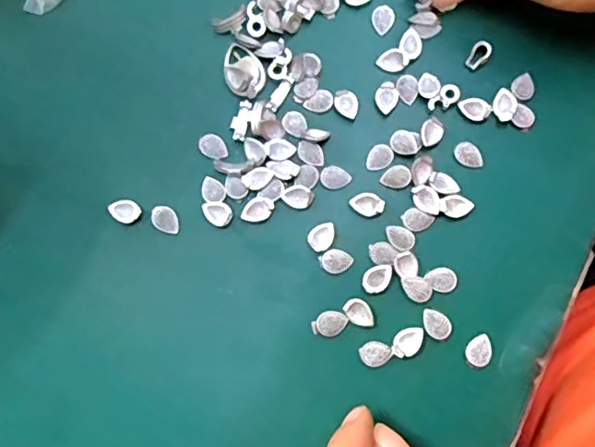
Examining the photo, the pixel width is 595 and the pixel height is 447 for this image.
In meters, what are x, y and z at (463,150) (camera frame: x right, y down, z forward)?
(0.072, -0.032, 0.247)

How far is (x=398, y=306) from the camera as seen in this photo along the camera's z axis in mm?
234

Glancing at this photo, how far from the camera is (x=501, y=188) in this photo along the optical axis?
24.4 centimetres

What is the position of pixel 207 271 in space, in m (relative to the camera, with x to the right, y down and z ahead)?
(-0.038, 0.020, 0.242)

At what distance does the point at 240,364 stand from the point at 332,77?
0.433 feet

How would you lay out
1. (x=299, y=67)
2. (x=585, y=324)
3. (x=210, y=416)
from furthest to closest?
(x=585, y=324) → (x=299, y=67) → (x=210, y=416)

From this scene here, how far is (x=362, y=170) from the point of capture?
0.248 m

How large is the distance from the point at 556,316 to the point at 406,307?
0.062 meters

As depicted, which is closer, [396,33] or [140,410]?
[140,410]

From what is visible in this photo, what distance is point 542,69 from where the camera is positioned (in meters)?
0.256

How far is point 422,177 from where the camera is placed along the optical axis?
0.243 meters

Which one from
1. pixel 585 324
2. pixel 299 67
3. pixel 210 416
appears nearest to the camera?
pixel 210 416

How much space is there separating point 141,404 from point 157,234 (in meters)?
0.071

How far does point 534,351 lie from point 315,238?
3.93 inches

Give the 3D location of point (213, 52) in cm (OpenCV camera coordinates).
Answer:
(-3.8, -7.8, 26.0)

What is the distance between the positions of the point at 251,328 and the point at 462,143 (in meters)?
0.121

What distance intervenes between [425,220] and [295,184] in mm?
57

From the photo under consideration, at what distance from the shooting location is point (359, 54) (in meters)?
0.259

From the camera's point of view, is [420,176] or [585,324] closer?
[420,176]

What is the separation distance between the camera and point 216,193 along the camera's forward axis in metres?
0.246

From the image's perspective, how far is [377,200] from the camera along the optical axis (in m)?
0.242

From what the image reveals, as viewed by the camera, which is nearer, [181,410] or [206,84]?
[181,410]

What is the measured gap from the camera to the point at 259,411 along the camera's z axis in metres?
0.231
